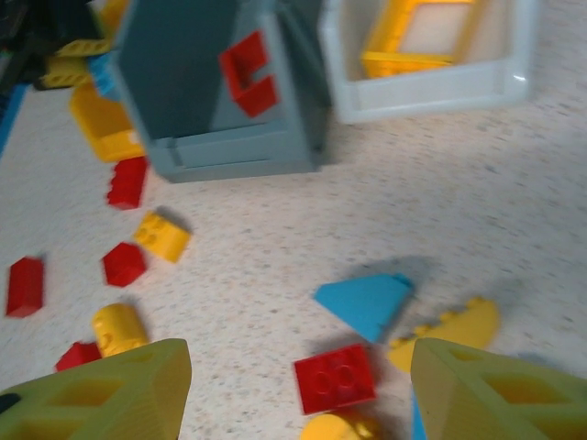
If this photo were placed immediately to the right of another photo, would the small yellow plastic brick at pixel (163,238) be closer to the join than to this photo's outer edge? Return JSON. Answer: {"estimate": "yes"}
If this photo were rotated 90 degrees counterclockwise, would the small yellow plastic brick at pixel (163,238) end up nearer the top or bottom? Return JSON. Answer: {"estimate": "bottom"}
